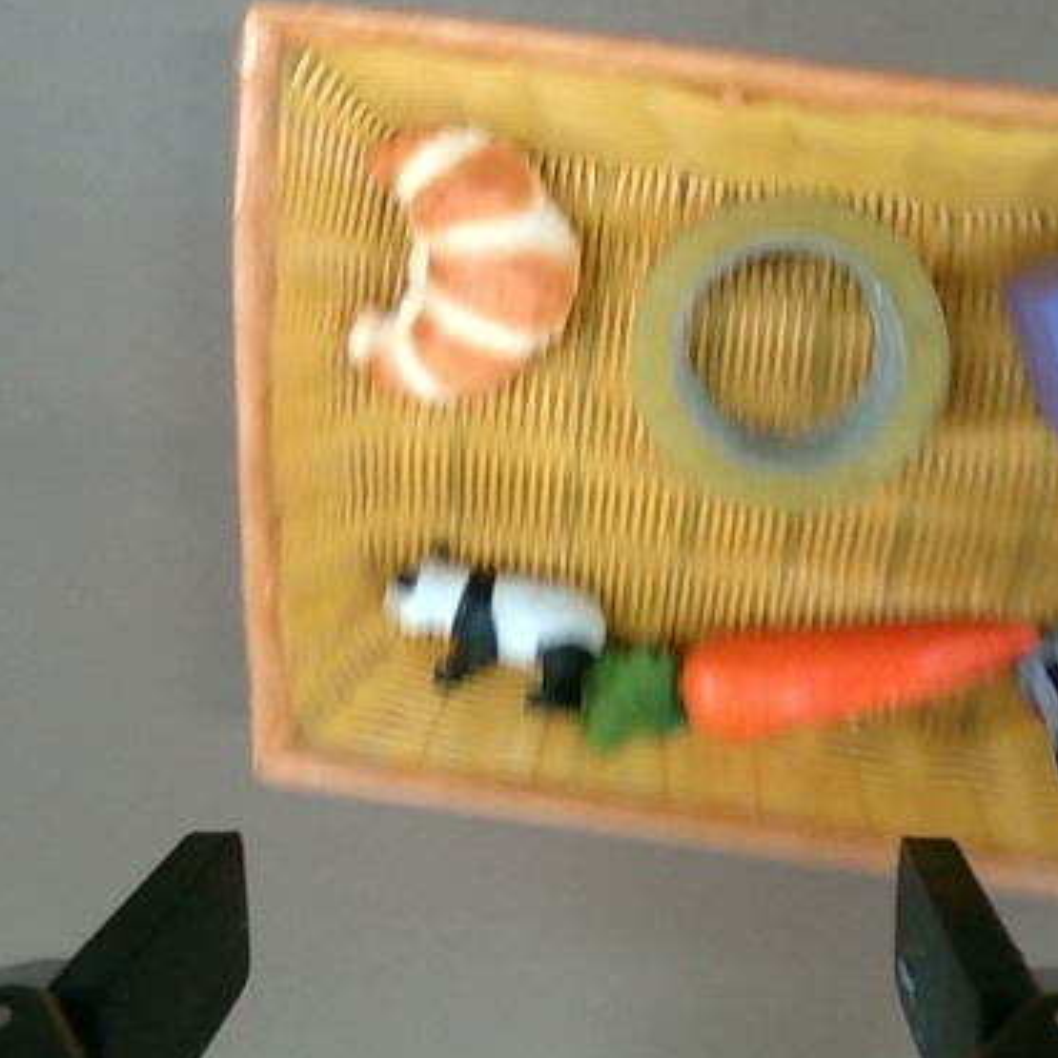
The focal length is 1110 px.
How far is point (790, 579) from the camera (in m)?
0.457
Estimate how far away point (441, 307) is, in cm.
38.7
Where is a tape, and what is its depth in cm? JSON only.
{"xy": [790, 456], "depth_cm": 41.1}
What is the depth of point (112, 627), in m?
0.489
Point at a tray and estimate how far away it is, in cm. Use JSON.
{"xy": [862, 90], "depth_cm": 34.9}
